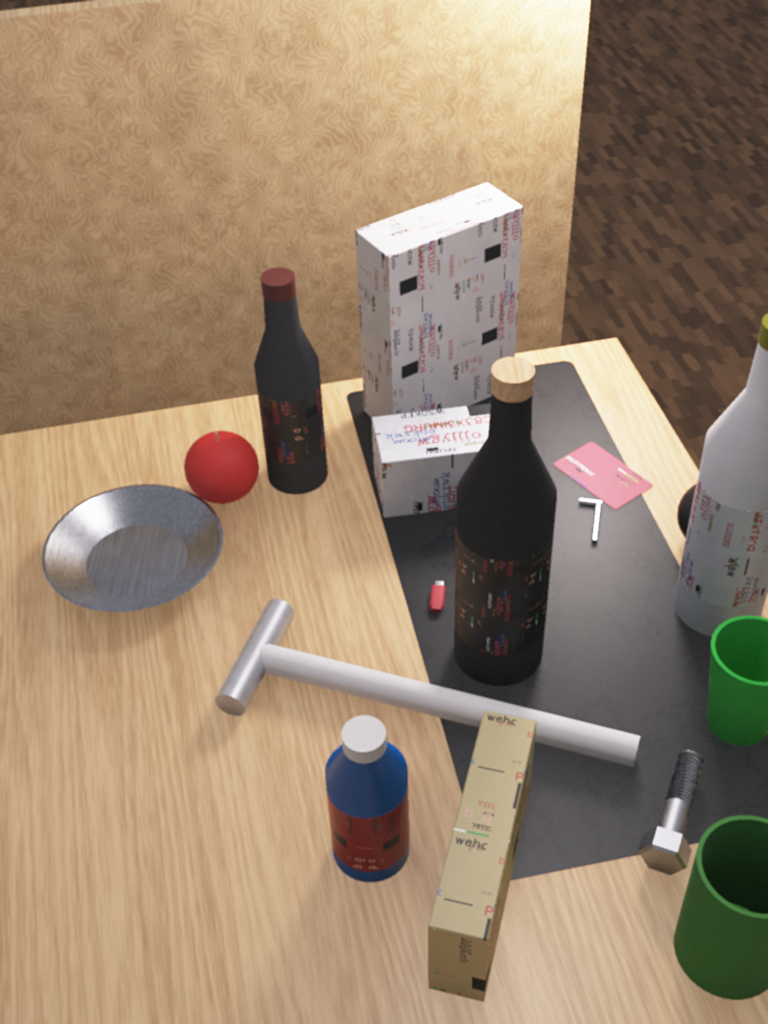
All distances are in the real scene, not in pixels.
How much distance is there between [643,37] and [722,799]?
3392 millimetres

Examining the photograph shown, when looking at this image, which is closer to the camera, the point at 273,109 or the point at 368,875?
the point at 368,875

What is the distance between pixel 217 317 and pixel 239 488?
0.384m

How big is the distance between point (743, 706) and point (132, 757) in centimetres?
48.1

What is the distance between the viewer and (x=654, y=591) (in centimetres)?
110.7

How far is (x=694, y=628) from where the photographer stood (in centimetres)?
107.2

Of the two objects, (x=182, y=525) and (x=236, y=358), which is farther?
(x=236, y=358)

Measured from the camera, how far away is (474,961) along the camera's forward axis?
0.803 meters

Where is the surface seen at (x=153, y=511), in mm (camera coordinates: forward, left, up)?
(1188, 222, 0)

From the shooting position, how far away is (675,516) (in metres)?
1.177

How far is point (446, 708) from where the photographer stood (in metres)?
0.994

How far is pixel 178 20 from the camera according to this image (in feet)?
4.080

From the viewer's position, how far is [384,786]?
839mm

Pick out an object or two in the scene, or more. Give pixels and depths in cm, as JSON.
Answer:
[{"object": "cup", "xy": [733, 693], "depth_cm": 93.6}, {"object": "plug", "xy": [437, 597], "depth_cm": 109.9}]

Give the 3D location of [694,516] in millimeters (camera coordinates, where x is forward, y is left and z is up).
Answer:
(1011, -254, -4)

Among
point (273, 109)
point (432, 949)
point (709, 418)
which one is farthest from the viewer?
point (709, 418)

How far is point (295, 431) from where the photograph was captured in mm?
1160

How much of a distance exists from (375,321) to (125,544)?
32.0 centimetres
